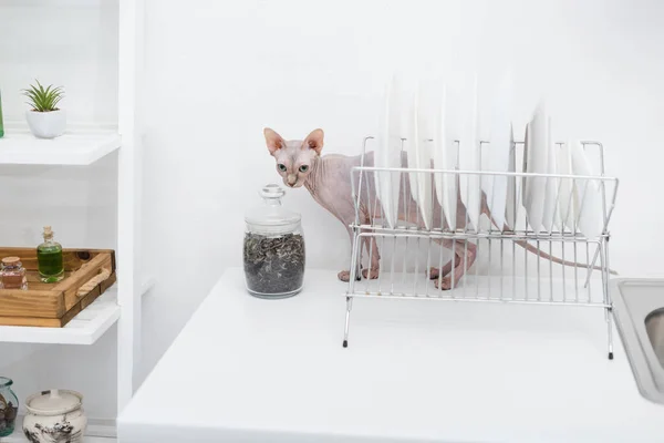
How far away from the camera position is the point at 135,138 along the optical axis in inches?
57.5

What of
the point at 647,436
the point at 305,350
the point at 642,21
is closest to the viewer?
the point at 647,436

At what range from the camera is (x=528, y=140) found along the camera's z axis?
4.09ft

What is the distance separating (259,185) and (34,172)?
470mm

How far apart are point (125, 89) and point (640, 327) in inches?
37.6

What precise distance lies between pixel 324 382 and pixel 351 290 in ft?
0.69

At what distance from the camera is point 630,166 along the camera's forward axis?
1547 millimetres

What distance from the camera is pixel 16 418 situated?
1689 millimetres

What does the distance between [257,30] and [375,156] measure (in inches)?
17.7

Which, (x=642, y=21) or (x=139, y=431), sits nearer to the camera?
(x=139, y=431)

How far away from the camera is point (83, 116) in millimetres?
1607

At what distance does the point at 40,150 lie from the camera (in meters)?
1.34

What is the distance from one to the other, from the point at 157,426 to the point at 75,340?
1.49ft

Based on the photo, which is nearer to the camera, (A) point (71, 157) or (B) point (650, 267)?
(A) point (71, 157)

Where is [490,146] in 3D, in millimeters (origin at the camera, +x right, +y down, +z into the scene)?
(238, -112, 1206)

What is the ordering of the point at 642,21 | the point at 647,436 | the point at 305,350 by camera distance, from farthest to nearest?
1. the point at 642,21
2. the point at 305,350
3. the point at 647,436

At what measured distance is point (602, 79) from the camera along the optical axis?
59.8 inches

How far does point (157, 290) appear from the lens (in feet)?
5.52

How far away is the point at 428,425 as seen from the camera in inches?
38.5

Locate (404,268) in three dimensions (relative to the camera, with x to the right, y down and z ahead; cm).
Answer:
(12, 8, 136)

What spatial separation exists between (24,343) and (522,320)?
41.9 inches

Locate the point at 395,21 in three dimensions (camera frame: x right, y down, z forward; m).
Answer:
(0.12, -0.38, 1.53)

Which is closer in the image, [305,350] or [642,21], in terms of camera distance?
[305,350]
